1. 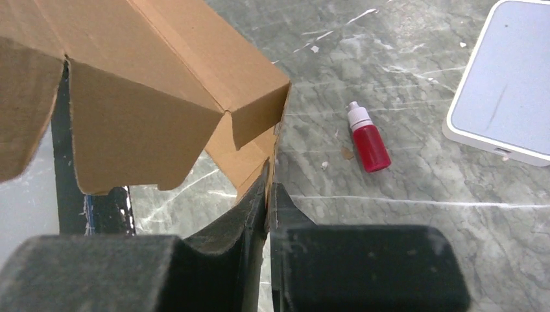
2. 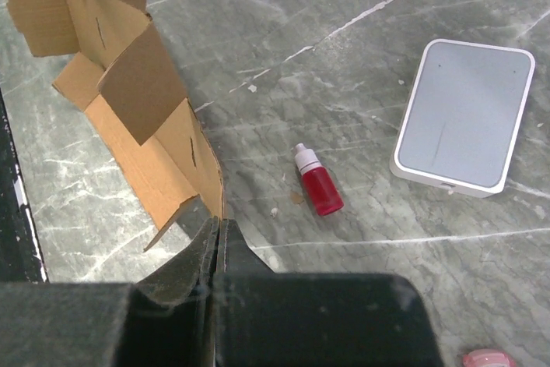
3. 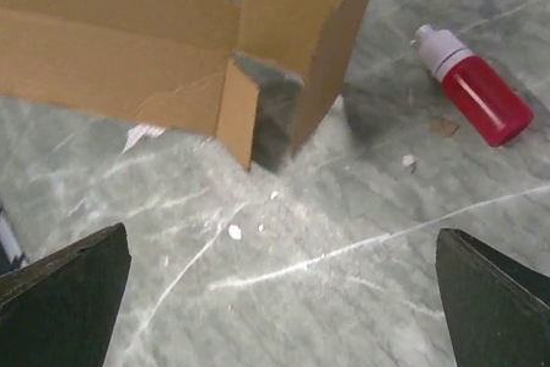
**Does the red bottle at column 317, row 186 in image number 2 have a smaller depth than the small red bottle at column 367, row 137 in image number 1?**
no

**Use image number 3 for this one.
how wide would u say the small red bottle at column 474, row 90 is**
approximately 0.019 m

